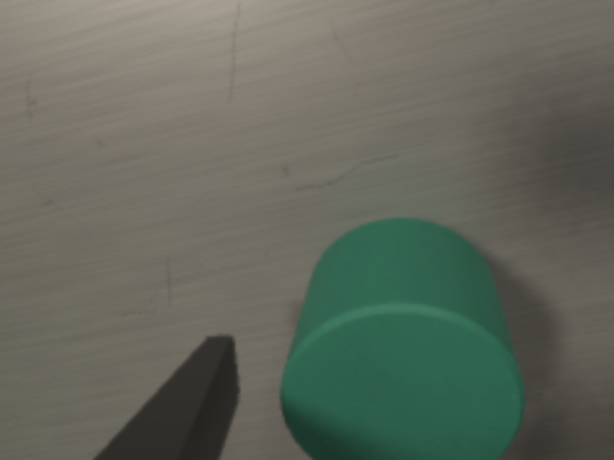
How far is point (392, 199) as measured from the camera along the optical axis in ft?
0.37

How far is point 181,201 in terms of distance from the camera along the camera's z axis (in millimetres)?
122

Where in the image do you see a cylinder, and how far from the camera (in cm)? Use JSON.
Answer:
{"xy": [402, 359], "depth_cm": 9.2}

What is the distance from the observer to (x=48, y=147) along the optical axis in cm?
12.1

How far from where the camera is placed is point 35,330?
0.15 m
